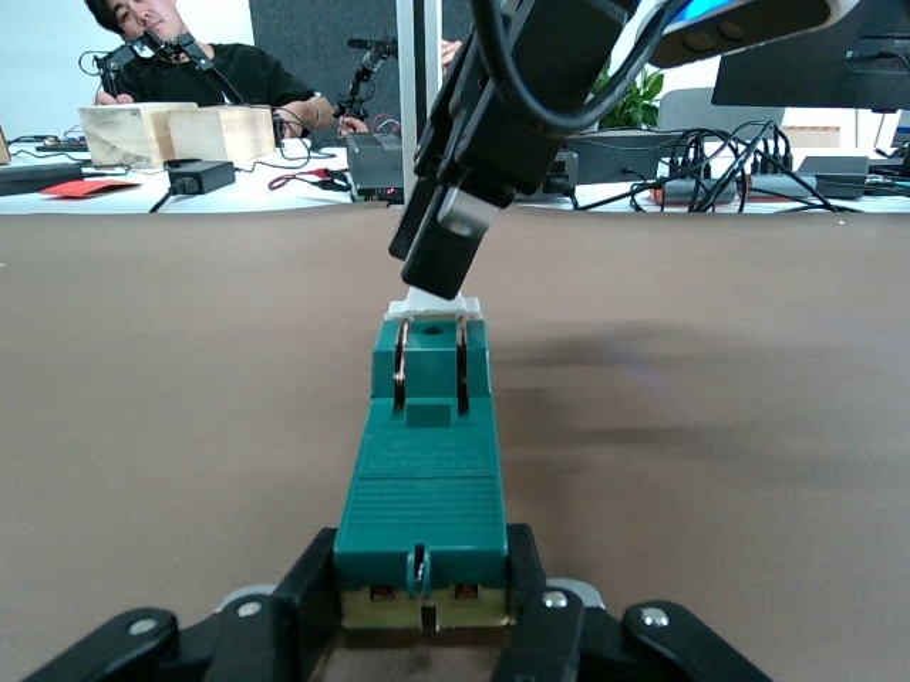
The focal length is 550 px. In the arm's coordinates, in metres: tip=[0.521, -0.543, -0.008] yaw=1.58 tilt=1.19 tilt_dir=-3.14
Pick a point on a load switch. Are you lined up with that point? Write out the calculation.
Load switch: pixel (428, 455)
Going straight down, the gripper lands at: (424, 555)
Gap right in the picture ≈ 0.001 m
Gap up in the picture ≈ 0.011 m
Picture right, in the arm's axes = (cos(yaw), sin(yaw)) = (cos(1.58), sin(1.58)) = (-0.009, 1.000)
Picture up, in the arm's axes = (-sin(yaw), cos(yaw)) = (-1.000, -0.009)
Move = gap right × picture right + gap up × picture up = 0.001 × (-0.009, 1.000) + 0.011 × (-1.000, -0.009) = (-0.011, 0.001) m
New position = tip + move = (0.521, -0.543) + (-0.011, 0.001) = (0.510, -0.542) m
Distance to move = √((-0.011)² + 0.001²) = 0.011 m
Lined up (within 0.02 m)? 0.011 < 0.02, so yes
